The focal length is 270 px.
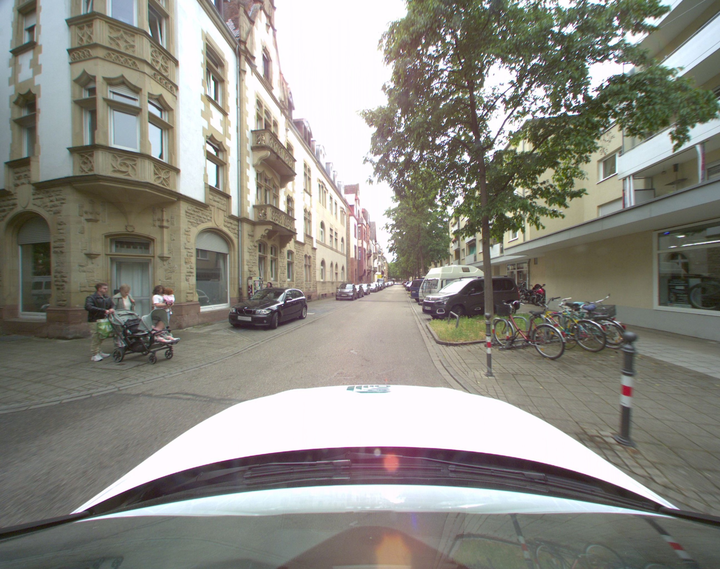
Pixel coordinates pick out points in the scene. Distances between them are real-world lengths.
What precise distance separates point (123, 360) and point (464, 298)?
10.9 metres

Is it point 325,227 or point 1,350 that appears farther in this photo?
point 325,227

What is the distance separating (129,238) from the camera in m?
8.71

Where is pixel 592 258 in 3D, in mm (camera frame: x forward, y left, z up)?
(10591, -8951, 958)

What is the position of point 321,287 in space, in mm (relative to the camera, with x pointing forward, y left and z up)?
(25290, 4082, -446)

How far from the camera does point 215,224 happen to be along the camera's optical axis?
36.1 feet

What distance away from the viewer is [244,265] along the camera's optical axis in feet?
41.4

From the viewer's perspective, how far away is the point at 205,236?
10821 mm

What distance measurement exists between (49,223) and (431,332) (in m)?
12.5

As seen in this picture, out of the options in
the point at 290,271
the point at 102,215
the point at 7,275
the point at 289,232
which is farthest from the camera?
the point at 290,271

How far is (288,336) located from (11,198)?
9.93 m

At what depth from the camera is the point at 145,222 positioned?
8722mm

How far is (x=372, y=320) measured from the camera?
1183 centimetres

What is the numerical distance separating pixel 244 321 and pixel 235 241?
4.74 metres

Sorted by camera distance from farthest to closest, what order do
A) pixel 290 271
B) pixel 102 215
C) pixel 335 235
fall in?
pixel 335 235 > pixel 290 271 > pixel 102 215

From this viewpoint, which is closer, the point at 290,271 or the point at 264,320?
the point at 264,320

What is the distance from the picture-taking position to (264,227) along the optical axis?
13317 millimetres

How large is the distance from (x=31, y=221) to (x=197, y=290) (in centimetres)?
519

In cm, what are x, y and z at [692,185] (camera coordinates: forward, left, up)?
(552, -671, 197)

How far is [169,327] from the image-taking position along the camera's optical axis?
6037 mm

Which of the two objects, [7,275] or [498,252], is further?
[498,252]

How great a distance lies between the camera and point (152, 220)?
8783mm

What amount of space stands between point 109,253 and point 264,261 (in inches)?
270
